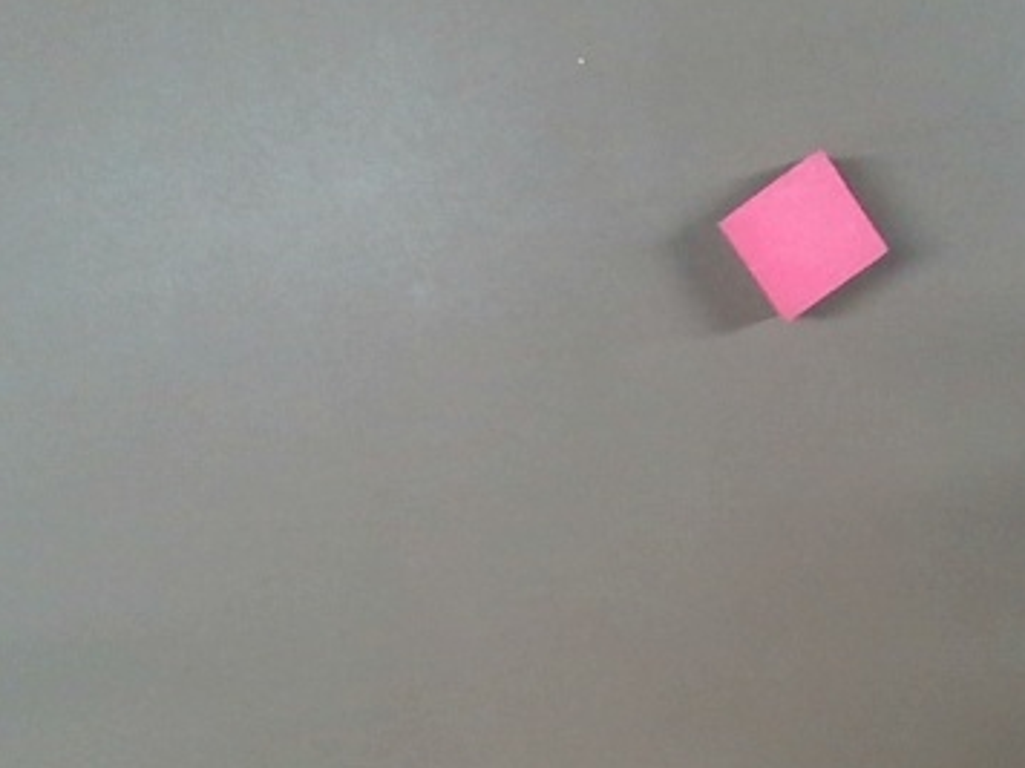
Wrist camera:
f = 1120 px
The pink cube seen at column 804, row 237 measures 2.3 inches across.
Seen from the camera, the pink cube seen at column 804, row 237 lies at a depth of 21.3 inches.
